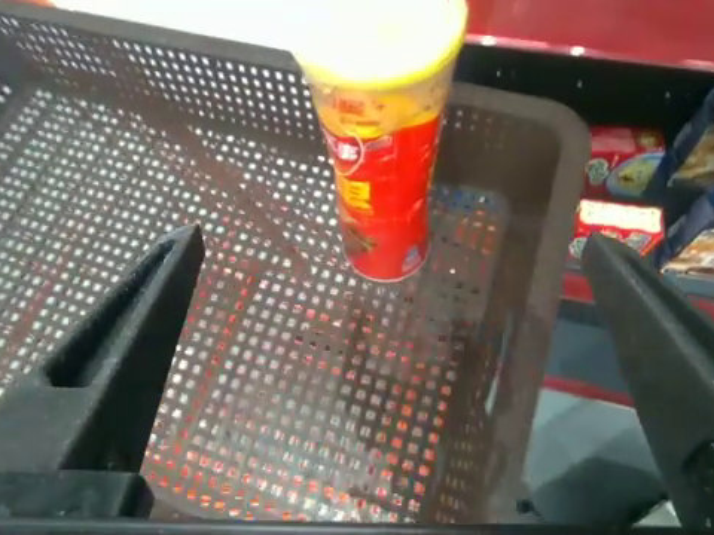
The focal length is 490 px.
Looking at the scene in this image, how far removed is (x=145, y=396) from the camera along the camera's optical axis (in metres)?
0.096

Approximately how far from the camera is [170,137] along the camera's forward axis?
1.409 feet

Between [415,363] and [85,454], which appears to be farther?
[415,363]

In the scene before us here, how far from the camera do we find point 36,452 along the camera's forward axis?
69mm

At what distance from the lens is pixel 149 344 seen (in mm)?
98

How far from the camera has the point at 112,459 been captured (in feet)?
0.269

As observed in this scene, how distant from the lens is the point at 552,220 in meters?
0.299

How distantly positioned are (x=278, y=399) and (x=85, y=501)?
29.2 centimetres

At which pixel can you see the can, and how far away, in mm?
(384,149), 215 mm

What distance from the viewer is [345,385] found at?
0.348 metres

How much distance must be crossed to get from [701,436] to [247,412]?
30.4cm

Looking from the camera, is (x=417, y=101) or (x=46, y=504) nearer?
(x=46, y=504)

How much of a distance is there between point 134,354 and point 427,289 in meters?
0.287

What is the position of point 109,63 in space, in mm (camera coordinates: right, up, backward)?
(-206, 171, -404)

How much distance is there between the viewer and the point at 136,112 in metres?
0.437

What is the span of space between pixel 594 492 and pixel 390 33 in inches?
38.83

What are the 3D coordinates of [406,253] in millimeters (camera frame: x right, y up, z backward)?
(33, 9, -325)

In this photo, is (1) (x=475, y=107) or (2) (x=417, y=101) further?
(1) (x=475, y=107)
